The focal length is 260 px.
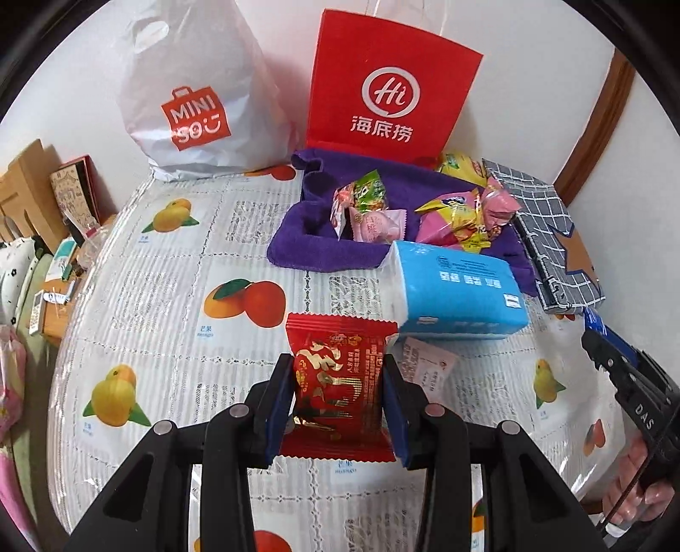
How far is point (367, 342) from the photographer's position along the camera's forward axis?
0.367 ft

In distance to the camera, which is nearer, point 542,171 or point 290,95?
point 290,95

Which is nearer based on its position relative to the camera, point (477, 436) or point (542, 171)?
point (477, 436)

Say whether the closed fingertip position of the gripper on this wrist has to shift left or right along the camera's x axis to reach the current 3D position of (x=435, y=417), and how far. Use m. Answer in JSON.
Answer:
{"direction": "right", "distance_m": 0.032}

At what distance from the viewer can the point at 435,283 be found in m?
0.221

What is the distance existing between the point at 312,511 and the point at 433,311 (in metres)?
0.194

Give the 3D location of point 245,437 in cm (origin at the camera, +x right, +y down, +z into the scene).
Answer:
(-2.8, 4.5, 7.0)

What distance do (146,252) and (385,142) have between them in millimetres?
376

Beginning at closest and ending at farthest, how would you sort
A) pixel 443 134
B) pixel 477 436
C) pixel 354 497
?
pixel 477 436 → pixel 354 497 → pixel 443 134

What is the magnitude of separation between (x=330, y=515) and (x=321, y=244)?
0.817 feet

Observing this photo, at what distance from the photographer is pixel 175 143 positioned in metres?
0.274

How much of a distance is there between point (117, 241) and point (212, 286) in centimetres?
18.2

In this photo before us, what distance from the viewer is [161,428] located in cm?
6.3

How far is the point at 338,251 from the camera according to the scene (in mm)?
262

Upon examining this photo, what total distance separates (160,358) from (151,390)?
0.107 feet

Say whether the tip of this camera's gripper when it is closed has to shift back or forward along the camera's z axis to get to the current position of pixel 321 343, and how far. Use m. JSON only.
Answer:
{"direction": "back", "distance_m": 0.019}

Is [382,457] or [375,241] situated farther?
[375,241]

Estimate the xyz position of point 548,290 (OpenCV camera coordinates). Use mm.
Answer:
(332, -8, 307)

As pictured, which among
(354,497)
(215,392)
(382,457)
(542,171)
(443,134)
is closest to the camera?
(382,457)

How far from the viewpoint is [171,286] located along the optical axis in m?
0.240

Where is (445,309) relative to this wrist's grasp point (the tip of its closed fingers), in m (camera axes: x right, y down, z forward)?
(0.095, -0.023, 0.080)

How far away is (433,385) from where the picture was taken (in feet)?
0.687

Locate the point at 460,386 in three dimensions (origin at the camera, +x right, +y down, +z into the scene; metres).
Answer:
(0.126, 0.092, 0.232)

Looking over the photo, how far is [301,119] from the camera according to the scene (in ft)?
1.305

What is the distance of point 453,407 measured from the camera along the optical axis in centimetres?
21.9

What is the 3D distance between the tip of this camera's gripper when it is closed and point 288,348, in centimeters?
10.8

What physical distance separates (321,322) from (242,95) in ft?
1.022
